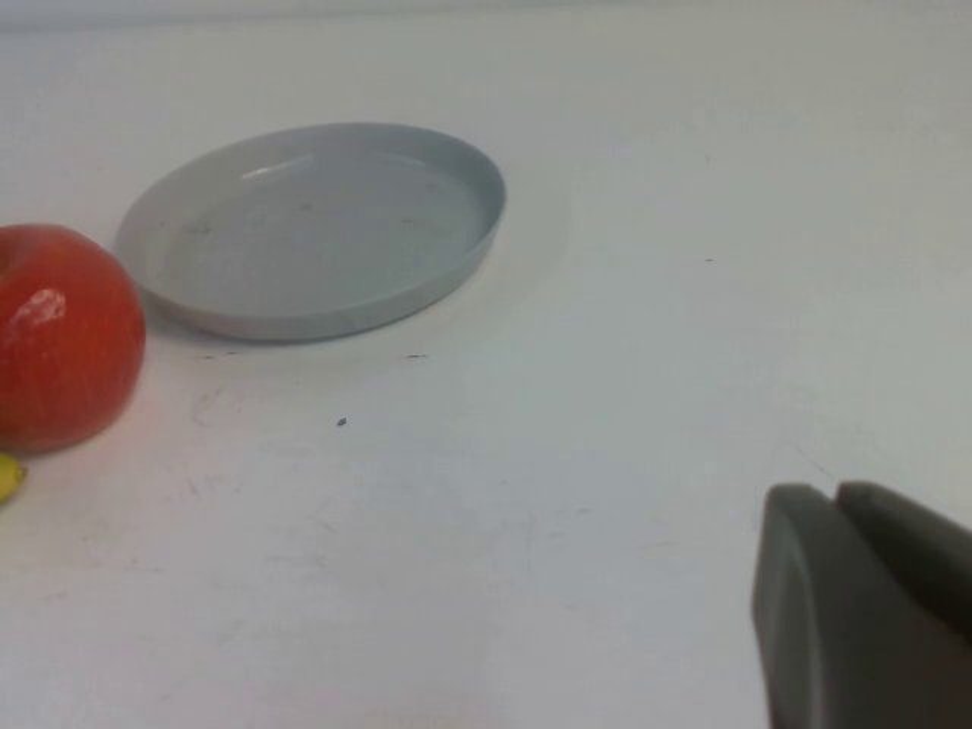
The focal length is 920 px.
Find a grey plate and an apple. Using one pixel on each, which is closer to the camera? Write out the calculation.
Grey plate: pixel (315, 231), depth ≈ 45.2 cm
Apple: pixel (72, 319), depth ≈ 31.5 cm
Compare the depths: 31.5 < 45.2
Closer to the camera: apple
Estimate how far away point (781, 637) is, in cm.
11.1
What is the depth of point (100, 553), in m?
0.301
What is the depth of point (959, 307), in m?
0.380
